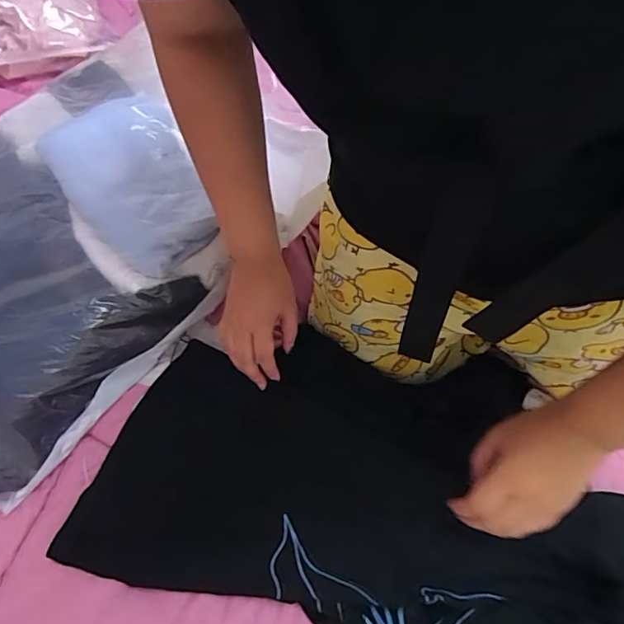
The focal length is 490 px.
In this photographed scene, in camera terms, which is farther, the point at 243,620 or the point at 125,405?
the point at 125,405

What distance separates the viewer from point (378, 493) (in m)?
0.514

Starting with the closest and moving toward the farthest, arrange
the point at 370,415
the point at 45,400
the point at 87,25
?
1. the point at 45,400
2. the point at 370,415
3. the point at 87,25

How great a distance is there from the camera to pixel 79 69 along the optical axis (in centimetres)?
69.9

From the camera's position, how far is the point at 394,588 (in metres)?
0.463

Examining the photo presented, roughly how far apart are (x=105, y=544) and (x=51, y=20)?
0.830 meters

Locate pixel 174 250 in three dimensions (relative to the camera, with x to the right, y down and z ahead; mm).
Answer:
(-157, -69, 547)

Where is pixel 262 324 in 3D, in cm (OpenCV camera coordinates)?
(-5.2, 1.4, 49.8)

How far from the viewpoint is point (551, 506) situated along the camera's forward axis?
14.88 inches

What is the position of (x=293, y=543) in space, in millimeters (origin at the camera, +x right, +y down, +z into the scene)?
(-18, 218, 447)

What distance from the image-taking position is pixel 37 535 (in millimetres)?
477

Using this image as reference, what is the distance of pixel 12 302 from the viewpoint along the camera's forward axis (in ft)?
1.648

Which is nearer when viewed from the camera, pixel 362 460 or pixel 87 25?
pixel 362 460

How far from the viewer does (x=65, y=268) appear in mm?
522

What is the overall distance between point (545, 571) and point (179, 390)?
0.416 m

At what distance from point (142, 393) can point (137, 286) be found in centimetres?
13.2

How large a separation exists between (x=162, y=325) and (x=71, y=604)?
295mm

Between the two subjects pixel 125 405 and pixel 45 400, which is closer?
pixel 45 400

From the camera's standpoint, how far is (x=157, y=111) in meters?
0.591

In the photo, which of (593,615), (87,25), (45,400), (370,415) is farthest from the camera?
(87,25)

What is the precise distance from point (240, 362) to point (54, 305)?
0.207m

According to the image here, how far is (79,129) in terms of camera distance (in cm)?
58.9

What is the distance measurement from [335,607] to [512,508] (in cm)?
19.6
